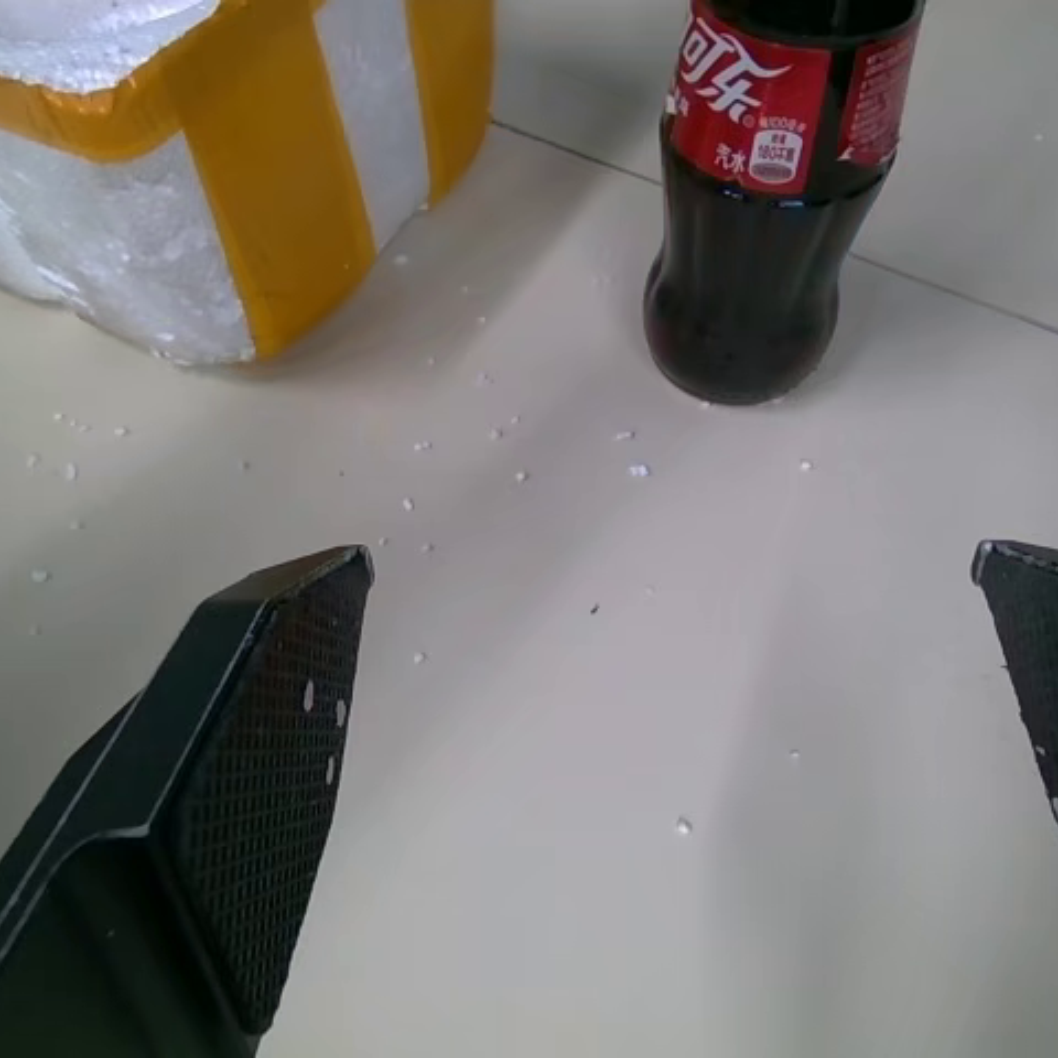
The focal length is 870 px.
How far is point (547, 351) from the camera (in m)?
0.287
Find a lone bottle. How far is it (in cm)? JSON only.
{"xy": [776, 199], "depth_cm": 20.3}
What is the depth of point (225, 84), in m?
0.203
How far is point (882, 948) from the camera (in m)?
0.190
